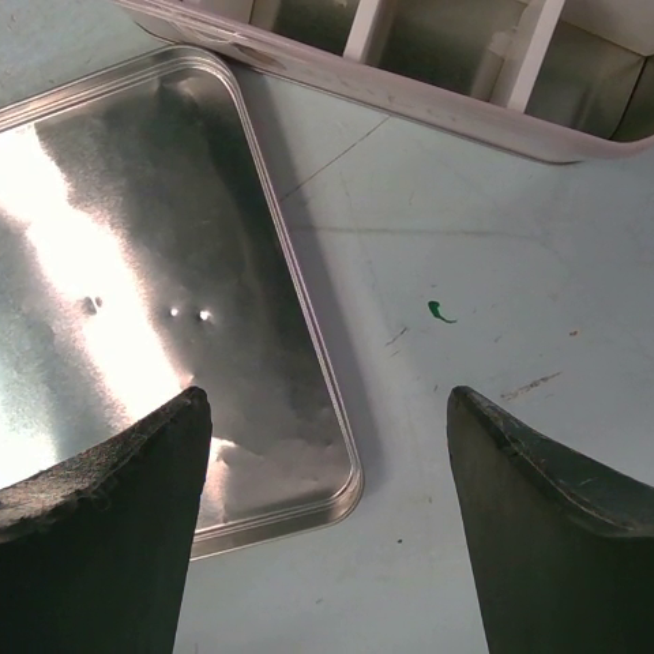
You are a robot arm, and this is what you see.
distance, fingertips to the metal tin at pixel (x=44, y=259) (cm) ... 14.2
